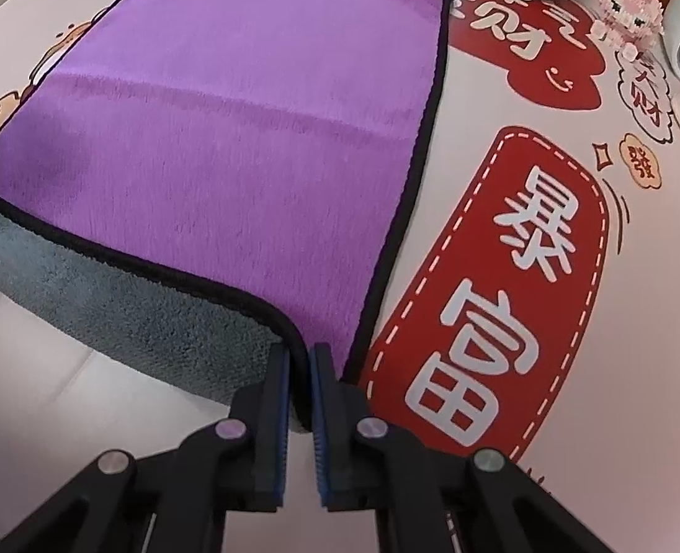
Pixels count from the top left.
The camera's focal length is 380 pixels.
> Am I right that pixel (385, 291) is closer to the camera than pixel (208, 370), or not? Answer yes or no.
No.
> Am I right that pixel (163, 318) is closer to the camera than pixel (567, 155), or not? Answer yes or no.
Yes.
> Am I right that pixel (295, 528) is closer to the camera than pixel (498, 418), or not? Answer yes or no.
Yes.
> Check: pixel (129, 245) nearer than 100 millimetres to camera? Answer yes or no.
No.
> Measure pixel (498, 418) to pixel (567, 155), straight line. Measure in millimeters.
Around 173 millimetres.
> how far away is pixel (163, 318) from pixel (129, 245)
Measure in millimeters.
Around 53 millimetres.
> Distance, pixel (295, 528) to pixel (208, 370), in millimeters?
Around 80 millimetres.
